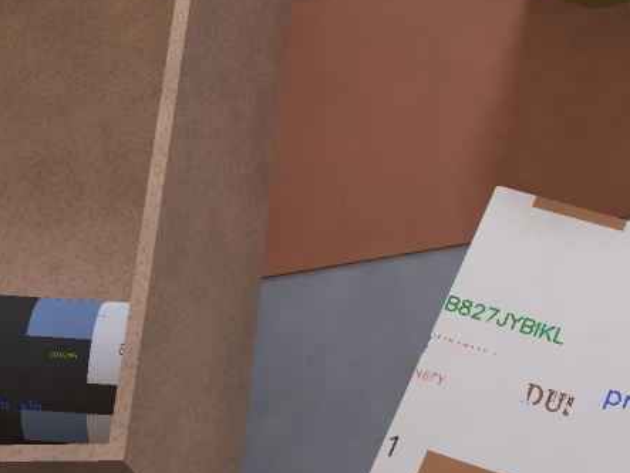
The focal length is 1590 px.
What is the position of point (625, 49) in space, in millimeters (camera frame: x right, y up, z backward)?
(128, 77, -651)

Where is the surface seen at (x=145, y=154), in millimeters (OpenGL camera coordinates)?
(-71, 35, -673)

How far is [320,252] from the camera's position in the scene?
0.634 metres

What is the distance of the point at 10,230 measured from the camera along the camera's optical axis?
2.191ft

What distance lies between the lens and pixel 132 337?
19.37 inches

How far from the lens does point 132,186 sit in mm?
666

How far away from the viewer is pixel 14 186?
2.227 feet

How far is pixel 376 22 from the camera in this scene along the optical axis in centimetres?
68.6

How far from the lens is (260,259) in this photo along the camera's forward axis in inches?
24.97

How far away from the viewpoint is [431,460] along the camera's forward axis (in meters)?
0.567

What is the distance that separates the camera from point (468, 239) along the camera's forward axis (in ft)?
2.043
